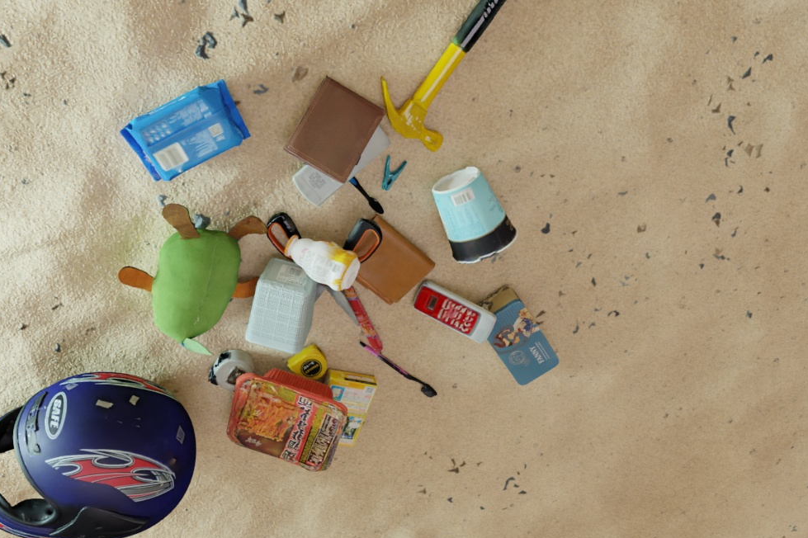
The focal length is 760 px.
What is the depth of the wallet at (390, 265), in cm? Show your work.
Edges: (370, 218), (431, 270)
Physical size across the line of sight ≈ 12.7 cm
Apparent size = sqrt((431 - 370)^2 + (270 - 218)^2) = 80 px
Depth = focal length * physical size / apparent size = 760 * 12.7 / 80 = 120.7 cm
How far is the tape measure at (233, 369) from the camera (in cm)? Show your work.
Edges: (214, 384), (246, 352)
Physical size across the line of sight ≈ 7.5 cm
Apparent size = sqrt((246 - 214)^2 + (384 - 352)^2) = 45 px
Depth = focal length * physical size / apparent size = 760 * 7.5 / 45 = 126.7 cm
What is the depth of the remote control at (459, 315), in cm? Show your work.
Edges: (417, 291), (491, 331)
Physical size across the line of sight ≈ 13.8 cm
Apparent size = sqrt((491 - 417)^2 + (331 - 291)^2) = 84 px
Depth = focal length * physical size / apparent size = 760 * 13.8 / 84 = 124.9 cm
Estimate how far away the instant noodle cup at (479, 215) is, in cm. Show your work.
Edges: (453, 171), (491, 257)
Physical size across the line of sight ≈ 14.2 cm
Apparent size = sqrt((491 - 453)^2 + (257 - 171)^2) = 94 px
Depth = focal length * physical size / apparent size = 760 * 14.2 / 94 = 114.8 cm
